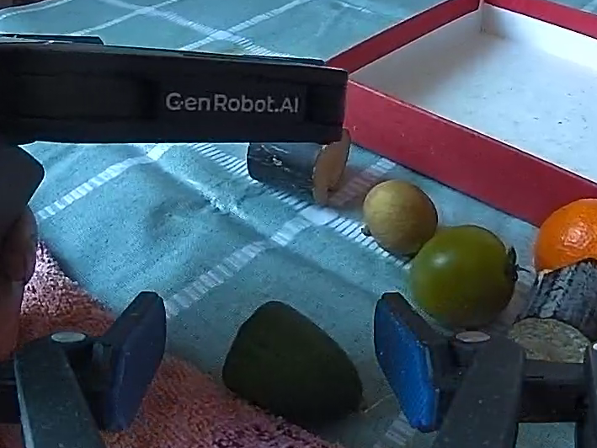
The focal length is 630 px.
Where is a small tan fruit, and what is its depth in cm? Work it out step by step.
Location: (399, 216)
Edges: (374, 240), (420, 189)
Apparent size = √((420 - 374)² + (240 - 189)²) = 69 px
Physical size ≈ 2.6 cm
Depth = focal length × physical size / apparent size = 630 × 2.6 / 69 = 23.7 cm
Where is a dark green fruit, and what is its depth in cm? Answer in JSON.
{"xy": [290, 375], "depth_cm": 17.0}
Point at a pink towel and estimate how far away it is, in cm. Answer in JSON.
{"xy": [193, 404], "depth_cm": 17.4}
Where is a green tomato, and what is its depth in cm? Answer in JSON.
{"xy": [462, 274], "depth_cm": 19.5}
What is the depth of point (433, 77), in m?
0.36
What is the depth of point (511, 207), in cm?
24.9
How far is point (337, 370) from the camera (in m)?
0.17
